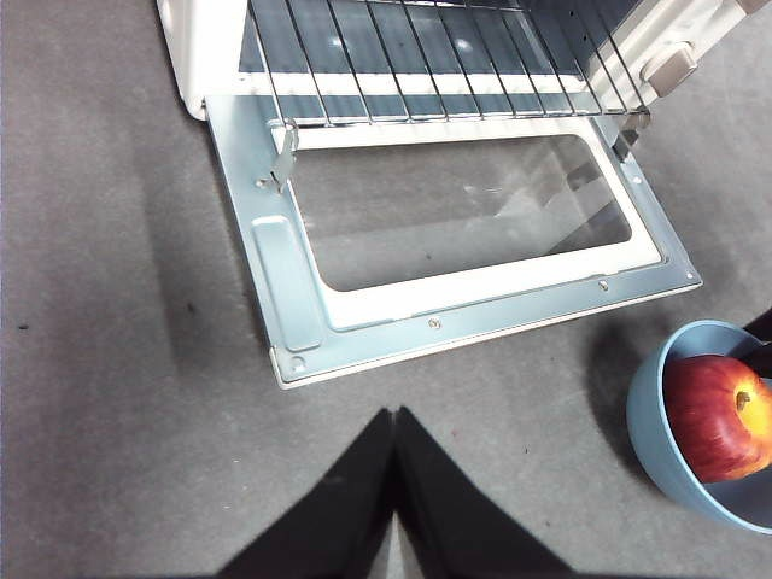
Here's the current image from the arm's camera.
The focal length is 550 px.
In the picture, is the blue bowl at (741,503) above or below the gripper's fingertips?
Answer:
below
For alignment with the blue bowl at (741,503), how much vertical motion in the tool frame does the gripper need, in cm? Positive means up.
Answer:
-15.6
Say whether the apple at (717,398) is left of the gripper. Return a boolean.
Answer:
false
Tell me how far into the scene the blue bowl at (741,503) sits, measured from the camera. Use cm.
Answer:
31.8
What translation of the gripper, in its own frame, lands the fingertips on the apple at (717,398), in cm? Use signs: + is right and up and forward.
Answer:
(17.8, -9.2, 16.0)
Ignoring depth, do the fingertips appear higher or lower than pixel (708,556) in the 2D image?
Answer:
higher
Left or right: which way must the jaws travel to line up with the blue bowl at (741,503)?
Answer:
right
